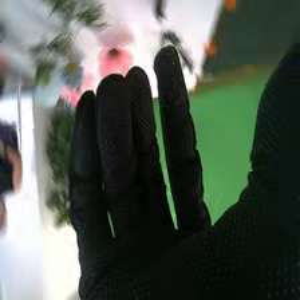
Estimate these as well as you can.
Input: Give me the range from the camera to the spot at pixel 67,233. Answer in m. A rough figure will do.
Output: 2.9
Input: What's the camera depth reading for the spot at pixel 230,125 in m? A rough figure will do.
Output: 0.5
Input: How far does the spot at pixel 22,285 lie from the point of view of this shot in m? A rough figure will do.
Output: 2.5
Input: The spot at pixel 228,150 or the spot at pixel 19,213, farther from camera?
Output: spot at pixel 19,213
